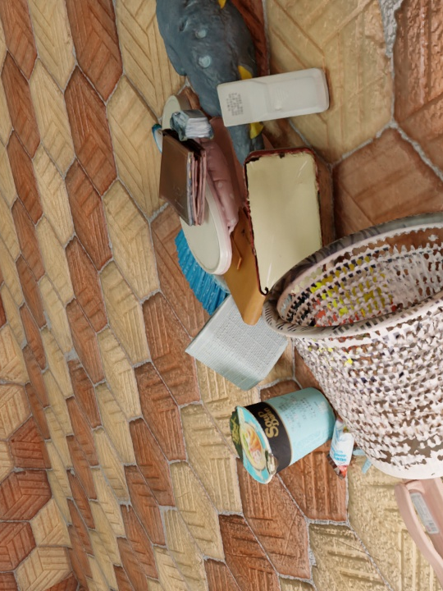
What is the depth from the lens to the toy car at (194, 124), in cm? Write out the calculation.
Edge pixels: (170, 124), (210, 125)
True size parallel to the image plane ≈ 5.2 cm
Apparent size = √((210 − 170)² + (125 − 124)²) = 40 px
Focal length ≈ 750 px
Distance = focal length × true size ÷ apparent size = 750 × 5.2 ÷ 40 = 97.5 cm
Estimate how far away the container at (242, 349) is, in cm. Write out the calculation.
Edge pixels: (205, 323), (271, 370)
True size parallel to the image plane ≈ 11.6 cm
Apparent size = √((271 − 205)² + (370 − 323)²) = 81 px
Distance = focal length × true size ÷ apparent size = 750 × 11.6 ÷ 81 = 107.4 cm
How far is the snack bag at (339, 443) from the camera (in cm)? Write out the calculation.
Edge pixels: (337, 416), (342, 478)
True size parallel to the image plane ≈ 8.3 cm
Apparent size = √((342 − 337)² + (478 − 416)²) = 62 px
Distance = focal length × true size ÷ apparent size = 750 × 8.3 ÷ 62 = 100.4 cm
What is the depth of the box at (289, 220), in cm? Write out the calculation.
Edge pixels: (256, 151), (269, 290)
True size parallel to the image plane ≈ 16.3 cm
Apparent size = √((269 − 256)² + (290 − 151)²) = 140 px
Distance = focal length × true size ÷ apparent size = 750 × 16.3 ÷ 140 = 87.3 cm
